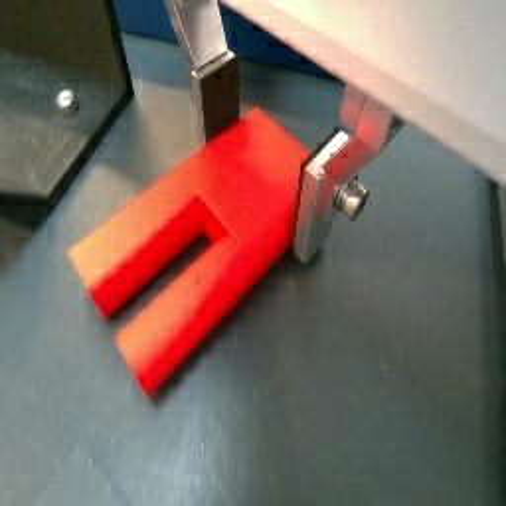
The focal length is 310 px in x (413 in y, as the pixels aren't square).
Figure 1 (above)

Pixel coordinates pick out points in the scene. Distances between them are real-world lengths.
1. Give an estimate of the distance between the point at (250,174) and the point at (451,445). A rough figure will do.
Looks like 11 centimeters.
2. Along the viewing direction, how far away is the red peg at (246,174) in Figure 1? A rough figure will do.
Roughly 14 centimeters.
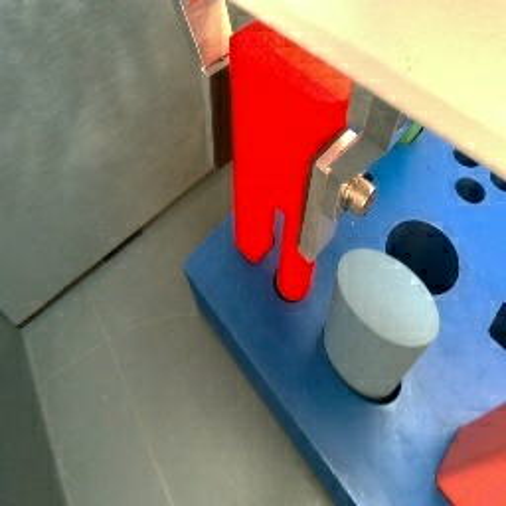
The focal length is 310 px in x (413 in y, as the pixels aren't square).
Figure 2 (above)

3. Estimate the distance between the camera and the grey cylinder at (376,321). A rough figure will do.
About 12 centimeters.
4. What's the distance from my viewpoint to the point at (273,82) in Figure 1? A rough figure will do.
Approximately 20 centimeters.
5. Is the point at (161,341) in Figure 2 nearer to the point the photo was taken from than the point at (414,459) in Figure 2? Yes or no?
No
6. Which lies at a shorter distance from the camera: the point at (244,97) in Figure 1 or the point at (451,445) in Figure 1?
The point at (451,445) in Figure 1, it seems.
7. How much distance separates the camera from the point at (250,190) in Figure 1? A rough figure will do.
The point at (250,190) in Figure 1 sits about 14 centimeters away.
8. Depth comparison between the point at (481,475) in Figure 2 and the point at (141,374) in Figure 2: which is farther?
Farther: the point at (141,374) in Figure 2
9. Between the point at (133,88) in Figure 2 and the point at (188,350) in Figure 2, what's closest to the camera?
Closer: the point at (188,350) in Figure 2
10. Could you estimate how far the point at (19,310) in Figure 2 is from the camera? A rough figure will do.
Depth: 24 centimeters.
